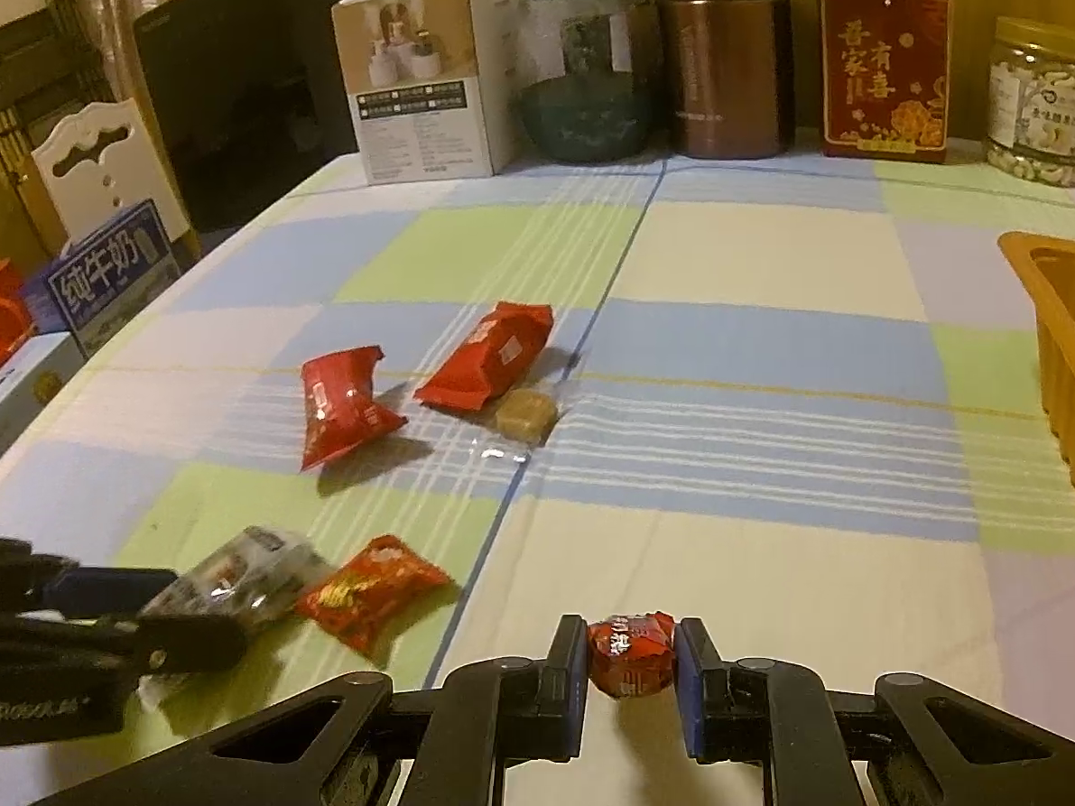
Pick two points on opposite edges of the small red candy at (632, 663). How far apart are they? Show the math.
Physical size ~ 1.7 cm
Endpoints: (630, 614), (635, 697)
Size in pixels = sqrt((635 - 630)**2 + (697 - 614)**2) = 83 px
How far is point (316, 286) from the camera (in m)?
0.408
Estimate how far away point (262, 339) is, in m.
0.363
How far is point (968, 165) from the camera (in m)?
0.479
